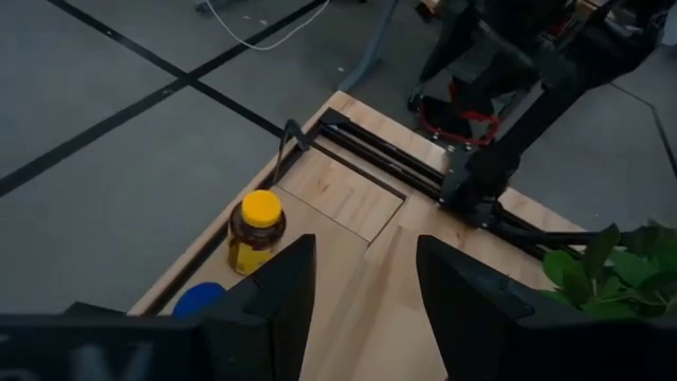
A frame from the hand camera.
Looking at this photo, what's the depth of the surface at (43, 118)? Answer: 153.9 centimetres
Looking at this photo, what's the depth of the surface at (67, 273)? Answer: 120.1 centimetres
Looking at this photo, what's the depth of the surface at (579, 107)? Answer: 317.2 centimetres
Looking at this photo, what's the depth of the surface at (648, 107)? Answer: 367.9 centimetres
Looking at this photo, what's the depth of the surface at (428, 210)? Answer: 75.3 centimetres
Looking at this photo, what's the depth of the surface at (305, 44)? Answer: 258.1 centimetres
